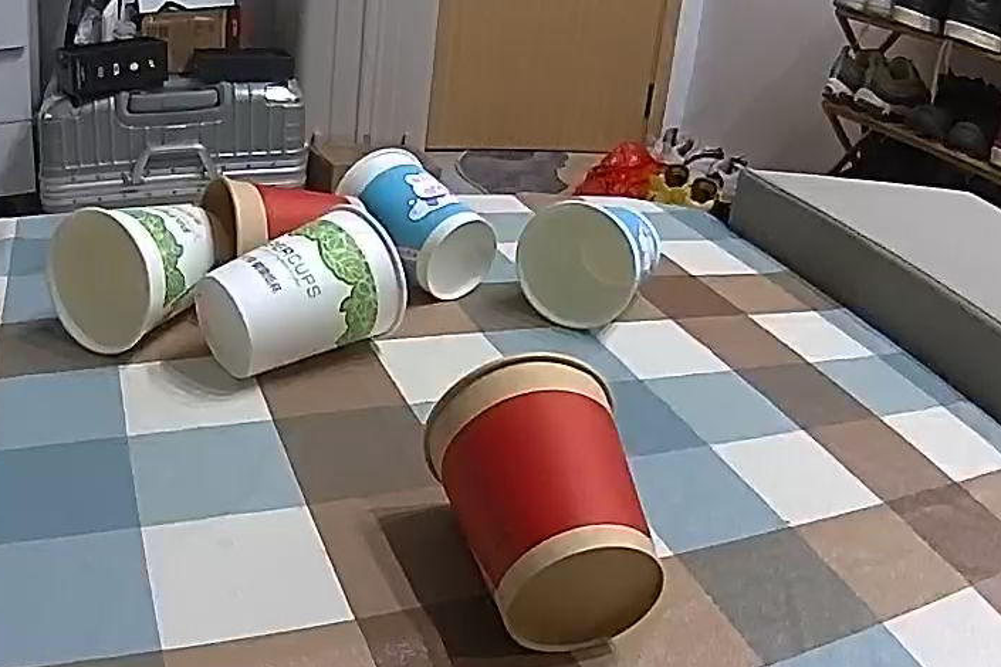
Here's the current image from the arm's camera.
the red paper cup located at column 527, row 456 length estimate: 10.0 centimetres
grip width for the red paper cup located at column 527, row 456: 5.6 centimetres
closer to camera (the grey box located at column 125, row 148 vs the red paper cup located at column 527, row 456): The red paper cup
